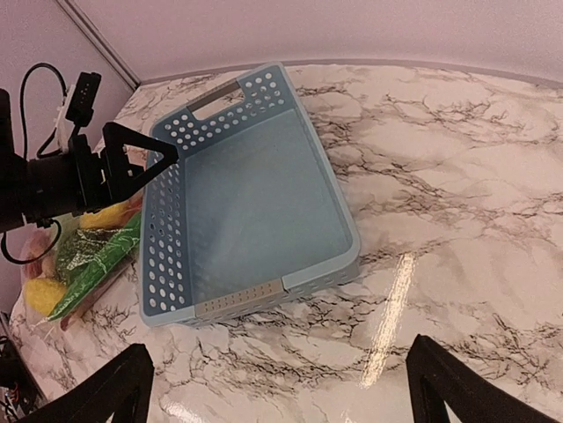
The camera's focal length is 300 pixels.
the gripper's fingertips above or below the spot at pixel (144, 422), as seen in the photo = above
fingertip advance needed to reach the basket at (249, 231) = 25 cm
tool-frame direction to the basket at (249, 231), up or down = down
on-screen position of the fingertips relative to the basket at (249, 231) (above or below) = below
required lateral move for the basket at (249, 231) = left
